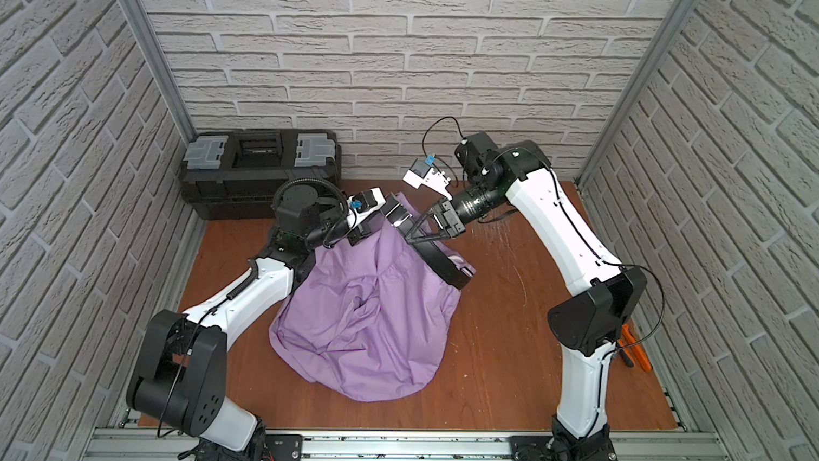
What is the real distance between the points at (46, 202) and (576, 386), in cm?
90.4
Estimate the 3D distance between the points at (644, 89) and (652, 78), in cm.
3.0
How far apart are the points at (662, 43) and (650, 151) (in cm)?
24.7
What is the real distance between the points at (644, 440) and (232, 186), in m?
1.078
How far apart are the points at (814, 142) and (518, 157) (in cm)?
45.9
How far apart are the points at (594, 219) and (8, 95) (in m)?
1.366
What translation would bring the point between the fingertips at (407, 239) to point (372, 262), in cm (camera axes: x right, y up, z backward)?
-6.3, -5.7, -13.6
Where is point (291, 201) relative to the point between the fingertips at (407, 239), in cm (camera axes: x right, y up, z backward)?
-19.3, 6.7, 6.9
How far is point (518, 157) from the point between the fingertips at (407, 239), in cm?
23.8
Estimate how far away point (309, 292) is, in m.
0.929
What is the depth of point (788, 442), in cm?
64.6
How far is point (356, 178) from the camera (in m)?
1.227
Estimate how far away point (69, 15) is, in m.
0.692
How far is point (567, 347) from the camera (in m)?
0.564
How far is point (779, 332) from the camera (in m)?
0.653
